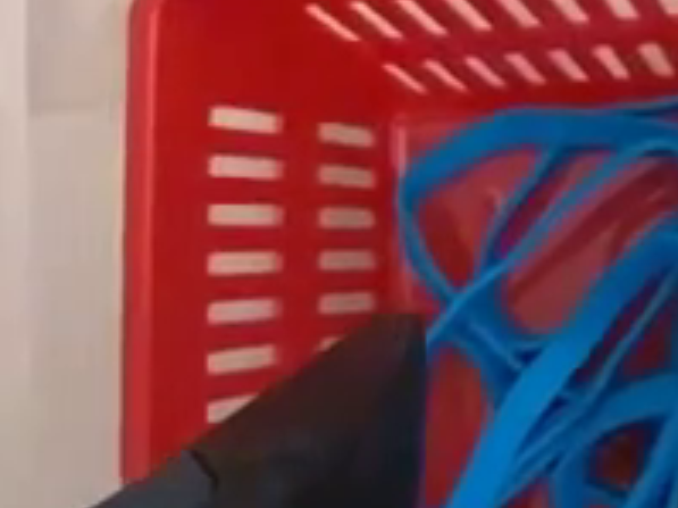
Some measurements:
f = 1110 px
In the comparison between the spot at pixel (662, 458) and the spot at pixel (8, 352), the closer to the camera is the spot at pixel (662, 458).
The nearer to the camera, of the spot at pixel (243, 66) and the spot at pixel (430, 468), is the spot at pixel (243, 66).
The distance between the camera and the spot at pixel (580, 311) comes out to 0.16 meters.
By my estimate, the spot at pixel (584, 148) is 0.17 meters from the camera.
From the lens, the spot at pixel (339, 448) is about 0.08 meters away.
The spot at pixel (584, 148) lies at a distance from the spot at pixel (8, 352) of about 0.13 meters.
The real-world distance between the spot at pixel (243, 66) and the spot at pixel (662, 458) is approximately 0.08 meters.
